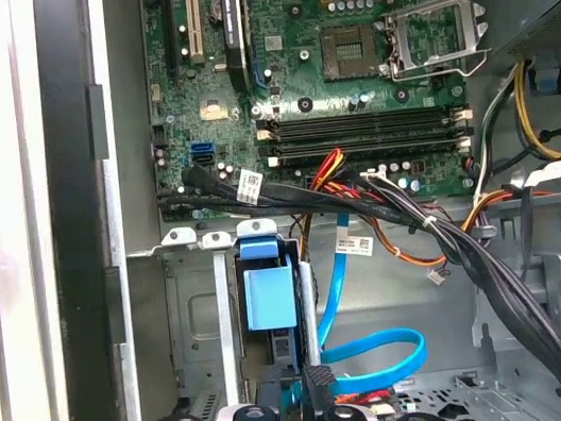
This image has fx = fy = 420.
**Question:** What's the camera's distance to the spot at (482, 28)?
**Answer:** Approx. 12.1 in.

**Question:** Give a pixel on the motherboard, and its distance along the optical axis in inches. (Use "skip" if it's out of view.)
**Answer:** (330, 60), 13.1 in

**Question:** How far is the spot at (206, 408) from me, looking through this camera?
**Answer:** Approx. 11.4 in.

